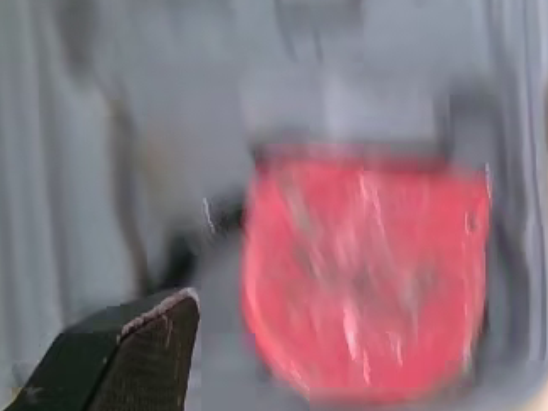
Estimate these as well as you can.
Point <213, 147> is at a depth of 17 cm.
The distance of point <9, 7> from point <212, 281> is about 8 cm.
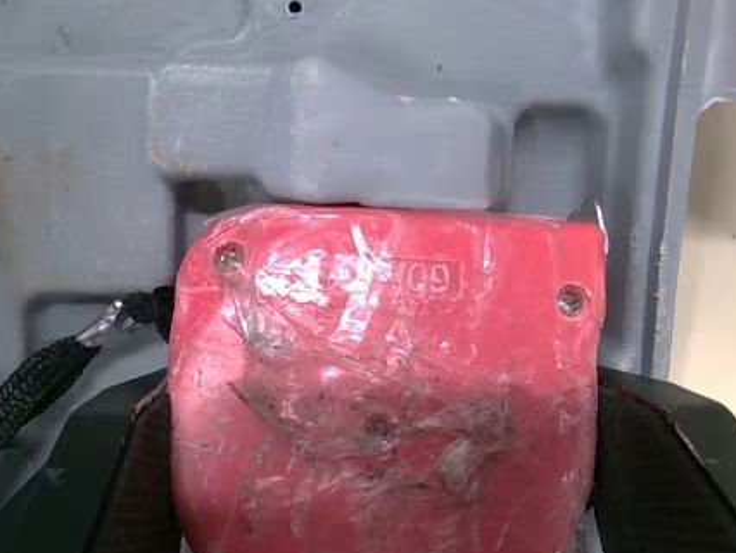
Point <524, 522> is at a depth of 8 cm.
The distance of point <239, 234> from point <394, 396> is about 3 cm.
